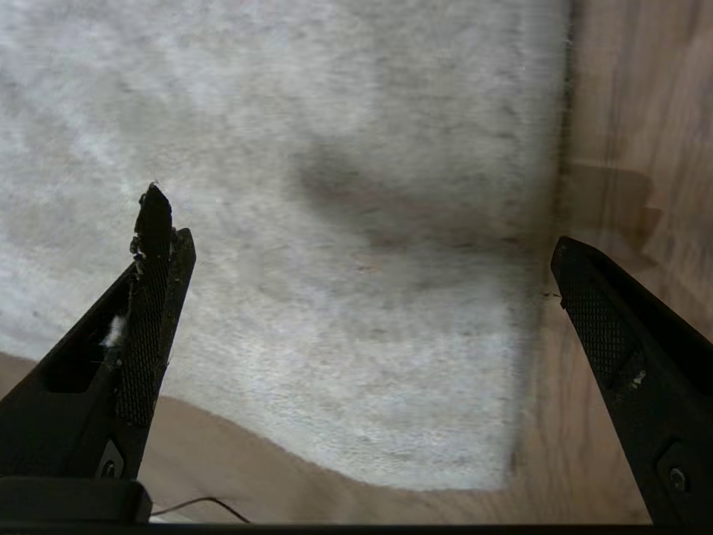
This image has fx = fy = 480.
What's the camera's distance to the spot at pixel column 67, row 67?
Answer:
172 millimetres
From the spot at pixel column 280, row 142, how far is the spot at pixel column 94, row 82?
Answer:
73 millimetres
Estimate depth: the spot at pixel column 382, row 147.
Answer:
159 millimetres
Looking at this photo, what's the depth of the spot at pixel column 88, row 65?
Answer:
169 millimetres
